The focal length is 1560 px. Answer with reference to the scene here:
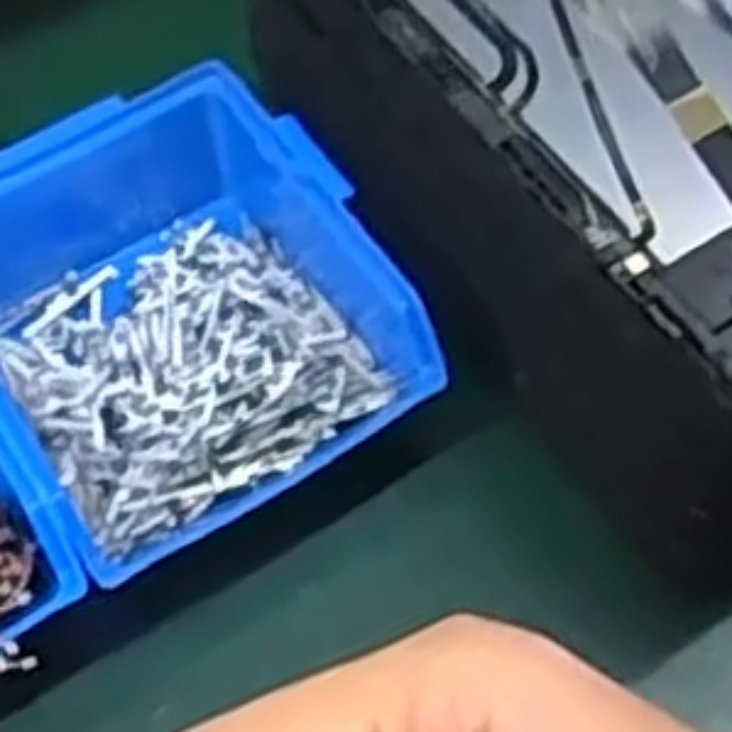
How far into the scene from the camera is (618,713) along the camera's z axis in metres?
0.221

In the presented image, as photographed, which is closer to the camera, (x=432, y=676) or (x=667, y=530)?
(x=432, y=676)

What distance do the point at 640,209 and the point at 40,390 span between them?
20.7 cm

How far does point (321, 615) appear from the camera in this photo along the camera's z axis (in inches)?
18.99

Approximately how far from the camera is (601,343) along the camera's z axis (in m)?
0.432

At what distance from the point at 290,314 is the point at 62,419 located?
8.0 cm

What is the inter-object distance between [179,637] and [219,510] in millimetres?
45

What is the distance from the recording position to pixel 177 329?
52.0cm

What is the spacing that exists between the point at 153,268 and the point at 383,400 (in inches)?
4.19

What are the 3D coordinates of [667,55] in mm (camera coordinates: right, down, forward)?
(86, -89, 441)

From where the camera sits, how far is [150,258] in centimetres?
54.2

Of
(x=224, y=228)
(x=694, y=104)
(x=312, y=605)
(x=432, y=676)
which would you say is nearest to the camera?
(x=432, y=676)

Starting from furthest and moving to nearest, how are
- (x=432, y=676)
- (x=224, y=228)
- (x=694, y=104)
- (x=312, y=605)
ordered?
1. (x=224, y=228)
2. (x=312, y=605)
3. (x=694, y=104)
4. (x=432, y=676)

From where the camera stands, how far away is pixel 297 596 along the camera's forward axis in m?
0.482

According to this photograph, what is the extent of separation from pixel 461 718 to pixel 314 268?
1.062 ft

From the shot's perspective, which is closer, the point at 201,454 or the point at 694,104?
the point at 694,104

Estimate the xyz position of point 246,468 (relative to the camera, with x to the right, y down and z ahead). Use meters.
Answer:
(-0.037, 0.031, 0.479)

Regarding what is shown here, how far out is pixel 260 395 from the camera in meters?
0.490

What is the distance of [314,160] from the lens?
48.6 centimetres

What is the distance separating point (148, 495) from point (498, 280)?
0.125 m

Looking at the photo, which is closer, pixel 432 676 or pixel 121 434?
pixel 432 676

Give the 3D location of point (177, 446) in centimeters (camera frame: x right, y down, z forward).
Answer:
(-5.8, 2.5, 48.6)

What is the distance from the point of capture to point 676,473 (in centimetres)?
43.9
